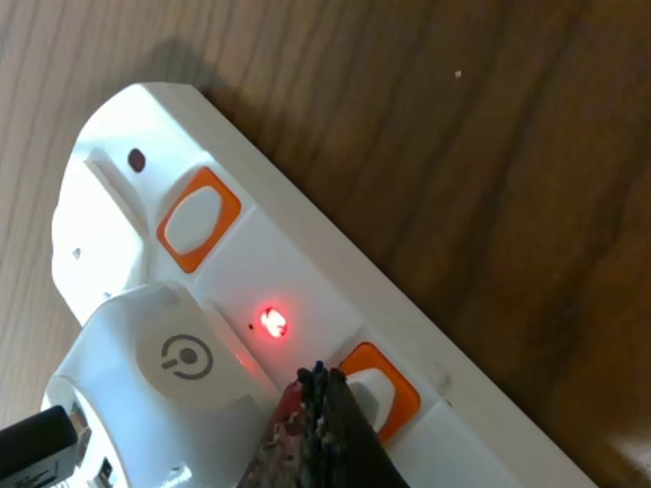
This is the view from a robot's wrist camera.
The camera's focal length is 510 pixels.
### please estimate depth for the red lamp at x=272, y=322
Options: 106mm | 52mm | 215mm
106mm

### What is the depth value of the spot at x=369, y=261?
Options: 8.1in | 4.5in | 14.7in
4.5in

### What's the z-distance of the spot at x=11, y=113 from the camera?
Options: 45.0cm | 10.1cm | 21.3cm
21.3cm

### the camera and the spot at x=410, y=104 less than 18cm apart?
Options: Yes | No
Yes

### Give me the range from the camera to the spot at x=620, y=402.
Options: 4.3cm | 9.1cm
9.1cm

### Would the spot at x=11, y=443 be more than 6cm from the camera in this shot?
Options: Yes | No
Yes

